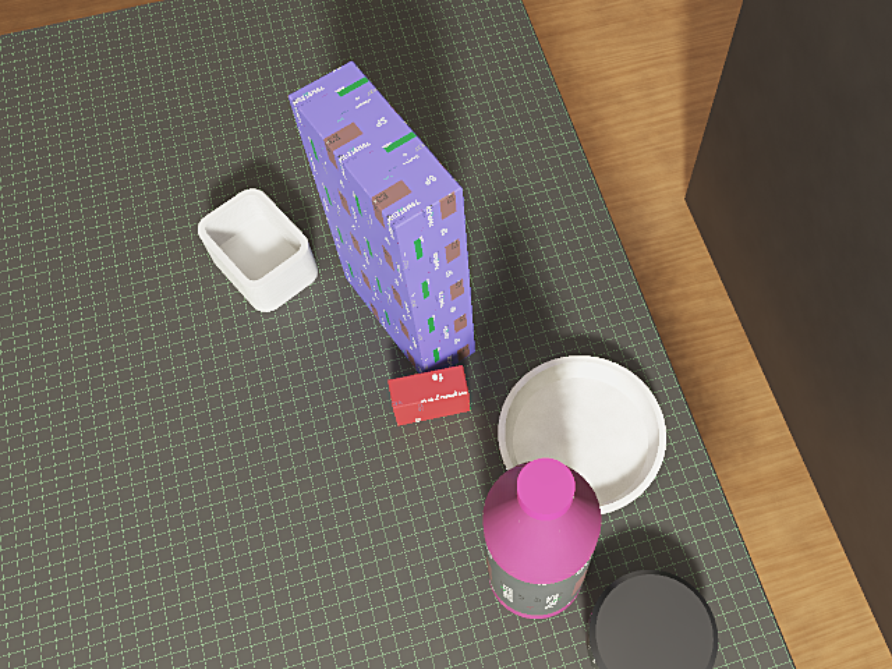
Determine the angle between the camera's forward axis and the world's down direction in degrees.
26
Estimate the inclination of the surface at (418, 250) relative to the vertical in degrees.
0
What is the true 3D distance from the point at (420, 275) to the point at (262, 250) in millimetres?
241
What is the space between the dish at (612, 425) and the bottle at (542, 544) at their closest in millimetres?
5
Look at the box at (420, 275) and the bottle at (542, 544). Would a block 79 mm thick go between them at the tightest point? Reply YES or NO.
YES
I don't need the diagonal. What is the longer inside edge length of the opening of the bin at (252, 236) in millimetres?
70
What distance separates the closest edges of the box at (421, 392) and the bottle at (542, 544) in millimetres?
95
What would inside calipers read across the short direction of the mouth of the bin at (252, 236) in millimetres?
50
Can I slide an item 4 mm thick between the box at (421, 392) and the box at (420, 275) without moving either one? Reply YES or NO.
YES
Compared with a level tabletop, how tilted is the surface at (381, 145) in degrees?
0
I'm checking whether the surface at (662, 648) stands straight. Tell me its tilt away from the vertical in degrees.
90
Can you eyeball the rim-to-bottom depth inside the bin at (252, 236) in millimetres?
36
